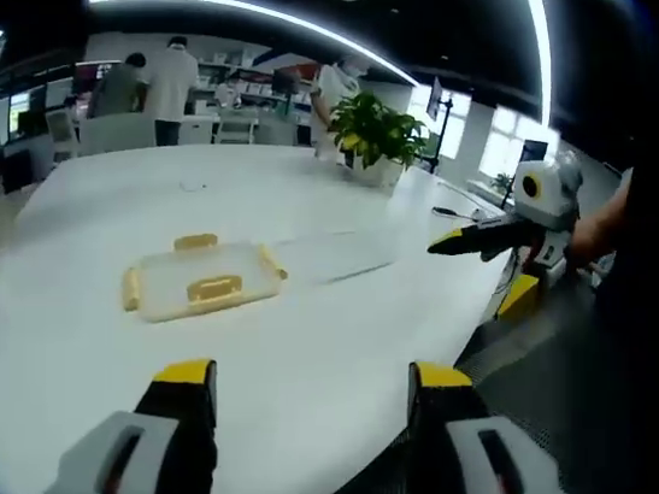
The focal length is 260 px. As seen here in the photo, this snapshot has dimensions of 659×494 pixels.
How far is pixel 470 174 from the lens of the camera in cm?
461.1

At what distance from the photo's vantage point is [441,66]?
3916 millimetres

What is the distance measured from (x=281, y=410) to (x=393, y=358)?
13.4 centimetres

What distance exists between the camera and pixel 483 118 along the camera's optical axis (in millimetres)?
4118

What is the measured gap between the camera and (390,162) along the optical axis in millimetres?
816

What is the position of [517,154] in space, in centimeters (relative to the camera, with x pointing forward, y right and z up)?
(386.2, 383.2, 183.2)

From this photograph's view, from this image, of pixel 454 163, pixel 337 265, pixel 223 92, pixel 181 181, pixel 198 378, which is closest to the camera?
pixel 198 378

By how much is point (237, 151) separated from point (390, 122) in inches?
24.92

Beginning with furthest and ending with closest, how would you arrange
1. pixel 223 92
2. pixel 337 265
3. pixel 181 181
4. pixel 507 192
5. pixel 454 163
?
pixel 454 163
pixel 223 92
pixel 507 192
pixel 181 181
pixel 337 265

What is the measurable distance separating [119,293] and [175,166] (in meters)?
0.57

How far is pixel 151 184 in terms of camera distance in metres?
0.49

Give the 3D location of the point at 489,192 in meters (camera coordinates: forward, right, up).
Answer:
(3.273, 2.457, 0.823)

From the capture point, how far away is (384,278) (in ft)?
1.27

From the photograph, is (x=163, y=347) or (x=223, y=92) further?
(x=223, y=92)

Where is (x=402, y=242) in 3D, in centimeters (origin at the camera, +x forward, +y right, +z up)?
(52.4, 15.5, 0.9)

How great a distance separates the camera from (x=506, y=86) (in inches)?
125.58

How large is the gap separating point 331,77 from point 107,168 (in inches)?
63.63

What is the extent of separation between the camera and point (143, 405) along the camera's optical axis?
5.5 centimetres

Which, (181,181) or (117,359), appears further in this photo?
(181,181)

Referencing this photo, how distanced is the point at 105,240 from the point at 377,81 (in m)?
6.89

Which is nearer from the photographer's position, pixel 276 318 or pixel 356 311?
pixel 276 318

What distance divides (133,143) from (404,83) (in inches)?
238.28

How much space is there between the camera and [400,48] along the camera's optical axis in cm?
384.3
